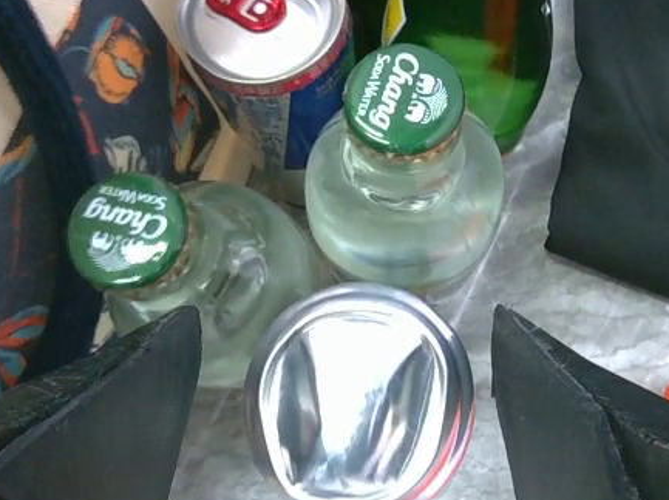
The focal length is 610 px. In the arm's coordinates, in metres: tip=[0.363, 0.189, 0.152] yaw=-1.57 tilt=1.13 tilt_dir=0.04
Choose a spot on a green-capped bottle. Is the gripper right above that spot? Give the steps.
Green-capped bottle: pixel (405, 167)
Where the gripper would land: (342, 324)
Offset right in the picture ≈ 0.016 m
Offset up in the picture ≈ 0.035 m
Picture right, in the arm's axes = (cos(yaw), sin(yaw)) = (cos(-1.57), sin(-1.57)) = (0.001, -1.000)
Picture up, in the arm's axes = (-sin(yaw), cos(yaw)) = (1.000, 0.001)
Move = offset right · picture right + offset up · picture up = 0.016 · (0.001, -1.000) + 0.035 · (1.000, 0.001) = (0.035, -0.016) m
Goal = tip + move = (0.363, 0.189) + (0.035, -0.016) = (0.398, 0.173) m
Distance to move = √(0.035² + (-0.016)²) = 0.038 m
Lined up (within 0.02 m)? 0.038 ≥ 0.02, so no
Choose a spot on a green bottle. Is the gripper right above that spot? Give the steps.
Green bottle: pixel (470, 0)
Where the gripper would land: (342, 324)
Offset right in the picture ≈ 0.036 m
Offset up in the picture ≈ 0.098 m
Picture right, in the arm's axes = (cos(yaw), sin(yaw)) = (cos(-1.57), sin(-1.57)) = (0.001, -1.000)
Picture up, in the arm's axes = (-sin(yaw), cos(yaw)) = (1.000, 0.001)
Move = offset right · picture right + offset up · picture up = 0.036 · (0.001, -1.000) + 0.098 · (1.000, 0.001) = (0.098, -0.036) m
Goal = tip + move = (0.363, 0.189) + (0.098, -0.036) = (0.461, 0.153) m
Distance to move = √(0.098² + (-0.036)²) = 0.104 m
Lined up (within 0.02 m)? 0.104 ≥ 0.02, so no
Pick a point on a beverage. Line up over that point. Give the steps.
Beverage: pixel (264, 13)
Where the gripper would land: (342, 324)
Offset right in the picture ≈ -0.025 m
Offset up in the picture ≈ 0.094 m
Picture right, in the arm's axes = (cos(yaw), sin(yaw)) = (cos(-1.57), sin(-1.57)) = (0.001, -1.000)
Picture up, in the arm's axes = (-sin(yaw), cos(yaw)) = (1.000, 0.001)
Move = offset right · picture right + offset up · picture up = -0.025 · (0.001, -1.000) + 0.094 · (1.000, 0.001) = (0.094, 0.025) m
Goal = tip + move = (0.363, 0.189) + (0.094, 0.025) = (0.457, 0.214) m
Distance to move = √(0.094² + 0.025²) = 0.097 m
Lined up already (within 0.02 m)? 0.097 ≥ 0.02, so no
